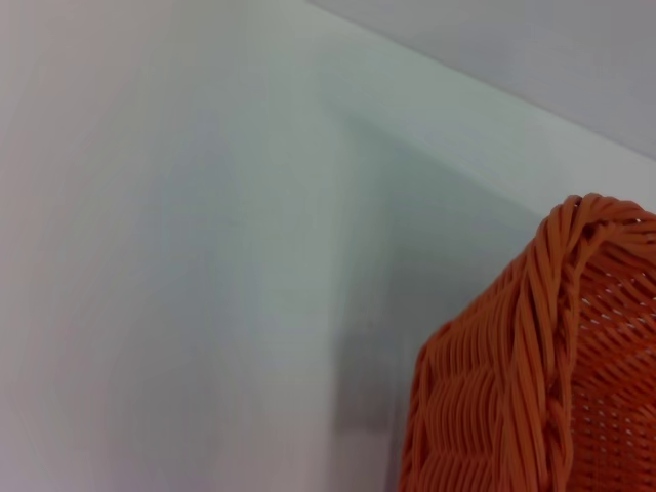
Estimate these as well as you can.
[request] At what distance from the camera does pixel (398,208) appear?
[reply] I'd say 0.323 m.
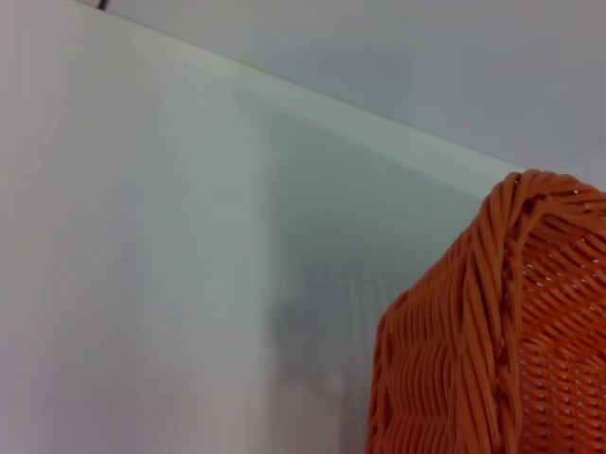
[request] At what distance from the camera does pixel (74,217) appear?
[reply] I'd say 0.253 m.
